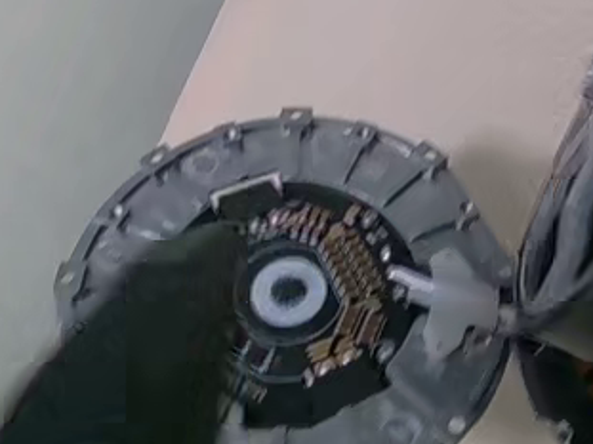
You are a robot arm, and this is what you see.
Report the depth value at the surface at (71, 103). 835 millimetres
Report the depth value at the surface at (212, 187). 164 millimetres
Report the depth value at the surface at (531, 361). 135 millimetres
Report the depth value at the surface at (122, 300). 89 millimetres
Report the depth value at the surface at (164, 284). 94 millimetres
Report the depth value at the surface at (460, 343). 141 millimetres
